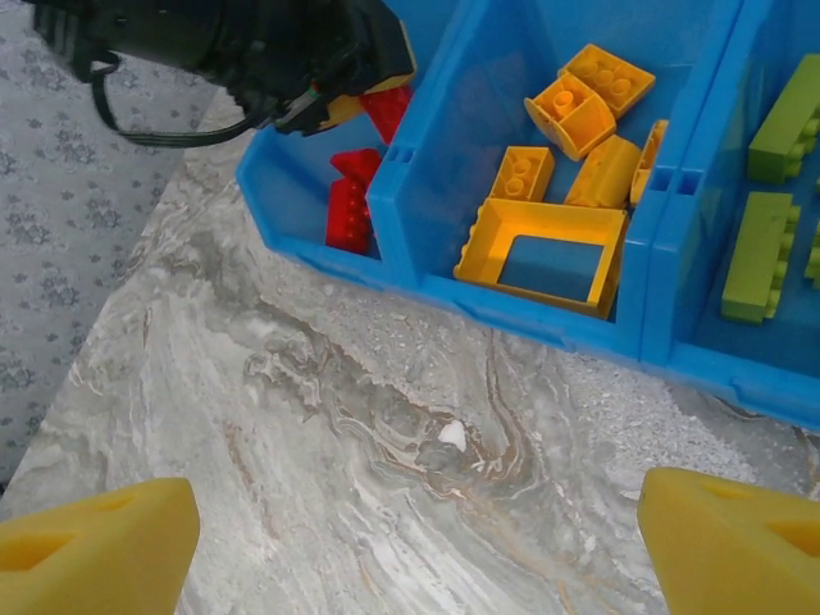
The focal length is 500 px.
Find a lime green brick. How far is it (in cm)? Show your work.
Pixel: (759, 265)
Edge pixels: (745, 321), (776, 194)
Span in the image = √((776 − 745)² + (321 − 194)²) = 131 px
Actual span ≈ 6.8 cm
Depth = focal length × actual span ÷ span in the image = 500 × 6.8 ÷ 131 = 26.0 cm
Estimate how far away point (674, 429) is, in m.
0.275
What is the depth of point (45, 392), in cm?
64.8
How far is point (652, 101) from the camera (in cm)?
34.8
